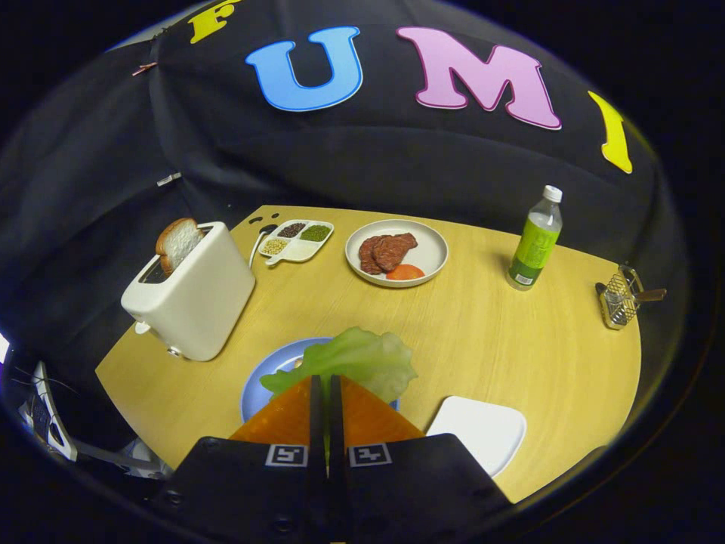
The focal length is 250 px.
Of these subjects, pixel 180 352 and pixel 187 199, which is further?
pixel 187 199

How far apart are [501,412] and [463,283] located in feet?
0.867

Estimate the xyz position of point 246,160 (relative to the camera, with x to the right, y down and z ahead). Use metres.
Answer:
(-0.359, -0.422, 0.662)

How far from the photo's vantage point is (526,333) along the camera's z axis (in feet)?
1.066

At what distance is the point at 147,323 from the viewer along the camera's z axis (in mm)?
229

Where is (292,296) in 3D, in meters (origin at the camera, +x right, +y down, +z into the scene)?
(-0.126, 0.051, 0.432)

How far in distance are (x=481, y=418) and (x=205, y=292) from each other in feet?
1.401

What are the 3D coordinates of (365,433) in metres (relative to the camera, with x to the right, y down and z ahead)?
(0.004, 0.074, 0.079)

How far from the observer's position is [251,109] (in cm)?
51.3

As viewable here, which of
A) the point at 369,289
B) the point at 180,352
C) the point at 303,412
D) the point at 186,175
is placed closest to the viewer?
the point at 303,412

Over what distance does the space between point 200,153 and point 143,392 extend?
2.852ft

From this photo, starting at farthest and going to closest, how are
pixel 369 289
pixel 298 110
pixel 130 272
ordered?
1. pixel 130 272
2. pixel 298 110
3. pixel 369 289

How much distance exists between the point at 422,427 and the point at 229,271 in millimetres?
387

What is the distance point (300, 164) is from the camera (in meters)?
0.636

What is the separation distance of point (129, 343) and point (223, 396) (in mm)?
338

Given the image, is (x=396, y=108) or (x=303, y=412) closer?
(x=303, y=412)

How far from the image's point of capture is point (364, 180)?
627 millimetres

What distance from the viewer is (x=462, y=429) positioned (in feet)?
0.742

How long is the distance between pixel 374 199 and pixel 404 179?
0.111 metres

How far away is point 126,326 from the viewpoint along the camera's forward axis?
582 mm

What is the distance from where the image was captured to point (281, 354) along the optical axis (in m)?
0.302

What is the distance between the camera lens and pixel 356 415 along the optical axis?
94mm

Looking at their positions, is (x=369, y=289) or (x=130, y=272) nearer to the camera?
(x=369, y=289)
